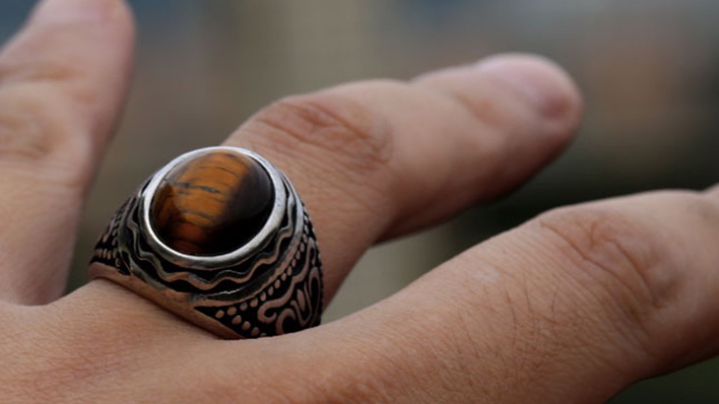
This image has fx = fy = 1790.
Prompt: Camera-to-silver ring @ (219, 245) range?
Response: 18.0 centimeters.

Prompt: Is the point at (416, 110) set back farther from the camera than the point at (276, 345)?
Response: Yes.

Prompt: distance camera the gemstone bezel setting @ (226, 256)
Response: 18.0 centimeters.

